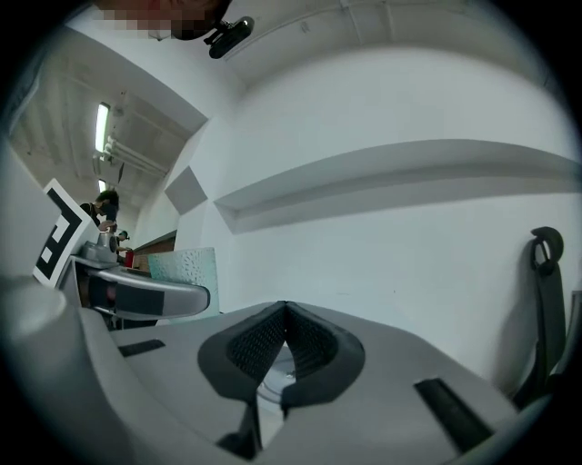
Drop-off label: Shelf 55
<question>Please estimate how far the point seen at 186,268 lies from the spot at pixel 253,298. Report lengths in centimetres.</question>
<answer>55.9</answer>
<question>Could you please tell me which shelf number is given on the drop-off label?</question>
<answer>The drop-off label gives shelf number 55.</answer>
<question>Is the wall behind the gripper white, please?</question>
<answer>Yes, it is white.</answer>
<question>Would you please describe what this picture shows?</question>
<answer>A wide-angle view past a gripper's dark textured fingers shows a white wall with a recessed ledge, a black-and-white marker on the left, and people in the background.</answer>
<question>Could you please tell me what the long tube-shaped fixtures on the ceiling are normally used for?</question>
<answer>Lighting the room</answer>
